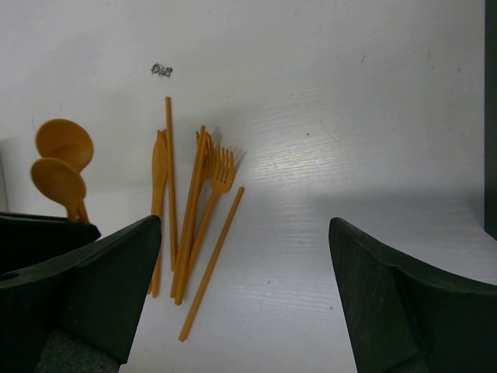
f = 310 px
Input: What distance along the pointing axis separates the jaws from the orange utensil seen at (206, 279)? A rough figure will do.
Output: Something like 5 cm.
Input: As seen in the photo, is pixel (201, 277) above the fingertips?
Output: No.
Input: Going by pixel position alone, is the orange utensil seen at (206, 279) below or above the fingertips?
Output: In the photo, the orange utensil seen at (206, 279) is below the fingertips.
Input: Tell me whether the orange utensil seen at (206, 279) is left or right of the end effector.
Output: Should be left.
